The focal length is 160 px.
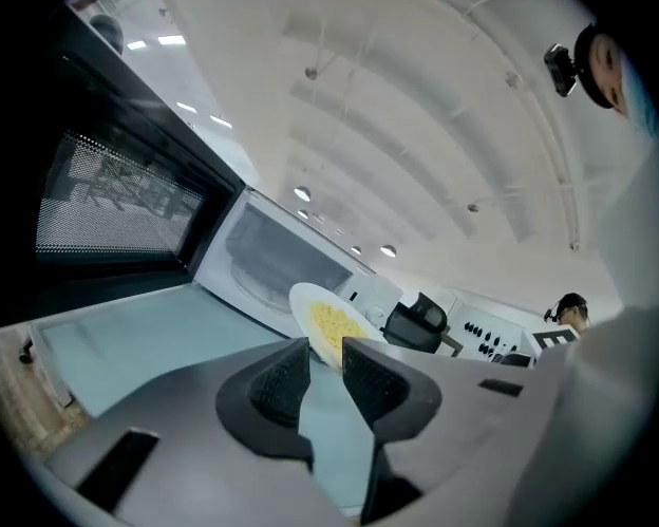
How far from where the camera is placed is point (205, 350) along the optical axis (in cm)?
19.0

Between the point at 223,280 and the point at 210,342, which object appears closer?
the point at 210,342

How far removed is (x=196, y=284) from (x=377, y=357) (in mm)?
404

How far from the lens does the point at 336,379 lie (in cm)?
32.8

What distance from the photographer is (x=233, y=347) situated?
0.775 ft

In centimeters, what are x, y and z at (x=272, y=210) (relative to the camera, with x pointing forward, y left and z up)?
(30.7, 11.6, 10.9)

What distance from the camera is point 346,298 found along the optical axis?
36.6 cm

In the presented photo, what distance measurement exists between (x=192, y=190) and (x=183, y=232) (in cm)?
8.1

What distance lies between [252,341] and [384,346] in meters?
0.29

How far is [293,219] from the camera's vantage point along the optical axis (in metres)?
0.32

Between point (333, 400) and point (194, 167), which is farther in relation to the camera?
point (333, 400)

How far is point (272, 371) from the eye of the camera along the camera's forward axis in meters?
0.07

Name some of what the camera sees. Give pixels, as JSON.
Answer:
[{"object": "plate", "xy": [325, 320]}]

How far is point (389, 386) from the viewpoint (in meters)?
0.07

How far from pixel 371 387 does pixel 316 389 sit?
0.26 m

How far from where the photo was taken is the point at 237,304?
1.072 feet

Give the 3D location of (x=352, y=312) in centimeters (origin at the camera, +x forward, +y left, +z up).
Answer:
(18.7, -2.7, -5.9)

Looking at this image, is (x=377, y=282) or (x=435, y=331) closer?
(x=377, y=282)
